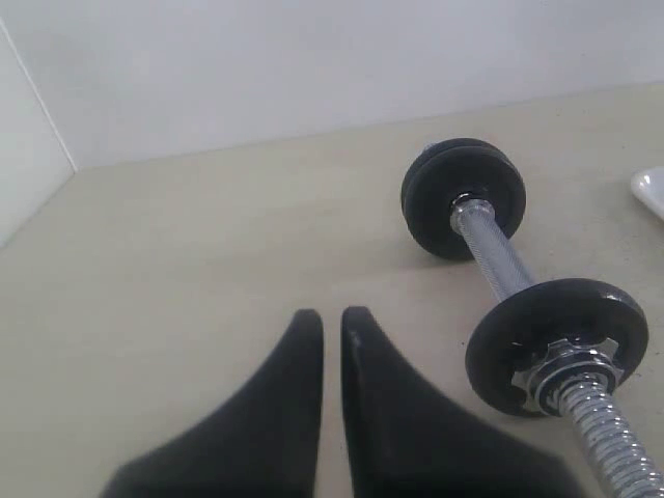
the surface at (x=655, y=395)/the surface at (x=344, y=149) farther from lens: the surface at (x=344, y=149)
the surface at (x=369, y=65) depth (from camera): 0.628 metres
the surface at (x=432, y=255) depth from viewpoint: 0.422 metres
